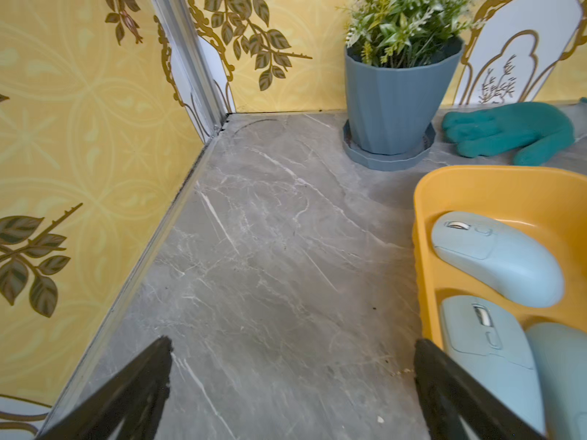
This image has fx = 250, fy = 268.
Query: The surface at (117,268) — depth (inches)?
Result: Somewhere near 13.6 inches.
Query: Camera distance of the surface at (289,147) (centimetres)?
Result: It's roughly 41.5 centimetres from the lens.
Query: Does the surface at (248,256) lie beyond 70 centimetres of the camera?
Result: no
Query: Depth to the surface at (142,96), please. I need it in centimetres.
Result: 36.4 centimetres, roughly.
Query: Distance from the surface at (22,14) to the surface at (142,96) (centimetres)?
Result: About 14.2 centimetres.
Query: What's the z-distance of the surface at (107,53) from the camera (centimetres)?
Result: Around 30.7 centimetres.
